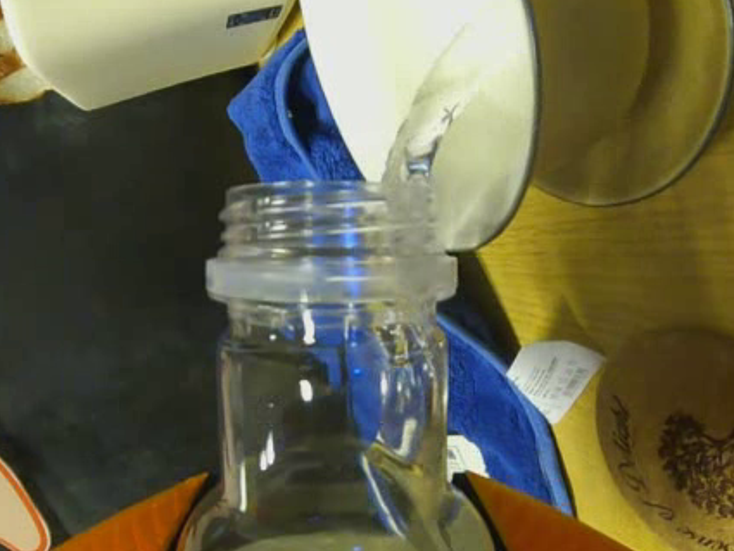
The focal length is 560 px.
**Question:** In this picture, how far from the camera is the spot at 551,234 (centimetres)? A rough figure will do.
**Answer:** 19 centimetres.

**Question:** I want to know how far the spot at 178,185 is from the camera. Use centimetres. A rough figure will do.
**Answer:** 41 centimetres.

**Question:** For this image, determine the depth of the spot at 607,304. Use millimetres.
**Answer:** 174 millimetres.

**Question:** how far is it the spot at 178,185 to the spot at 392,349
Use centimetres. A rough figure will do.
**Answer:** 37 centimetres.

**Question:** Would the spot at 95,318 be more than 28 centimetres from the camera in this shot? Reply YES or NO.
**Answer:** YES.

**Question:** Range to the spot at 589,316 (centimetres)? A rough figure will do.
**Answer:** 19 centimetres.

